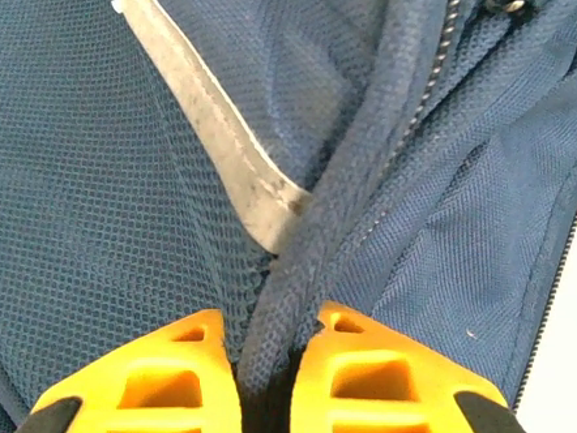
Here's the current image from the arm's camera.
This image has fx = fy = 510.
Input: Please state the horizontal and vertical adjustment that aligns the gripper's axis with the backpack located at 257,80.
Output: Move the gripper 2 millimeters to the left and 44 millimeters up.
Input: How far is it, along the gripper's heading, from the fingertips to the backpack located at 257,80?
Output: 14 millimeters along the approach axis.
